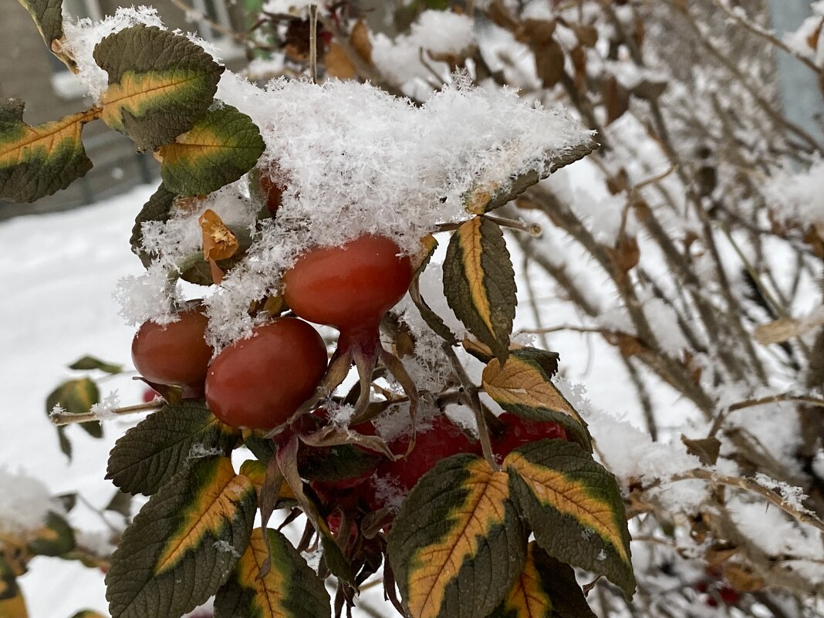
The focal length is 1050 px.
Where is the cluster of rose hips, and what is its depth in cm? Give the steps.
Pixel: (303, 366)
Endpoints: (145, 324), (564, 436)
Span in the image = √((564 - 145)² + (436 - 324)²) = 434 px
True span ≈ 7.5 cm
Distance from the camera = focal length · true span / span in the image = 1050 · 7.5 / 434 = 18.1 cm
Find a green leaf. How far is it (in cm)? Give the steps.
Pixel: (572, 508)
Endpoints: (525, 445), (633, 590)
Span in the image = √((633 - 525)² + (590 - 445)²) = 181 px
True span ≈ 3.1 cm
Distance from the camera = focal length · true span / span in the image = 1050 · 3.1 / 181 = 18.0 cm
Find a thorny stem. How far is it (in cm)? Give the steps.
Pixel: (474, 405)
Endpoints: (446, 342), (497, 470)
Span in the image = √((497 - 446)² + (470 - 342)²) = 138 px
True span ≈ 2.5 cm
Distance from the camera = focal length · true span / span in the image = 1050 · 2.5 / 138 = 19.0 cm
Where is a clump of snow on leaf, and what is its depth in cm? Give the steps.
Pixel: (375, 170)
Endpoints: (207, 302), (559, 110)
Span in the image = √((559 - 207)² + (302 - 110)²) = 401 px
True span ≈ 7.0 cm
Distance from the camera = focal length · true span / span in the image = 1050 · 7.0 / 401 = 18.3 cm
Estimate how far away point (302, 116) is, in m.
0.193
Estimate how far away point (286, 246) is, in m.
0.184
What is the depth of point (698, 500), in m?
0.255
